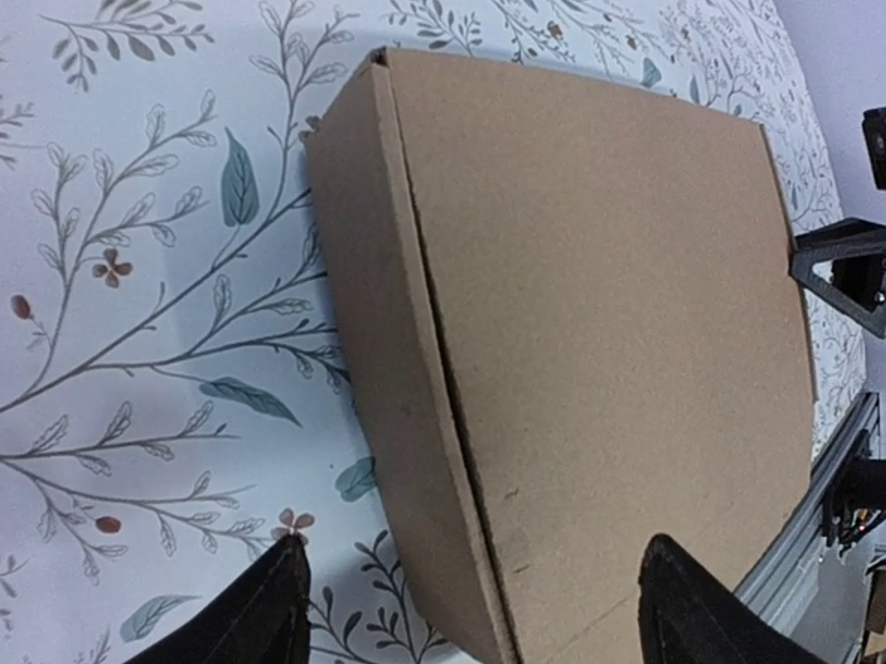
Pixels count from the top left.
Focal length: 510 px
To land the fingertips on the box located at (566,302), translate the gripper 26 mm right, 25 mm up and 72 mm forward.
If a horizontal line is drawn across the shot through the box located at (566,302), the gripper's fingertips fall below it.
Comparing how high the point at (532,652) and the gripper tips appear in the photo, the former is lower.
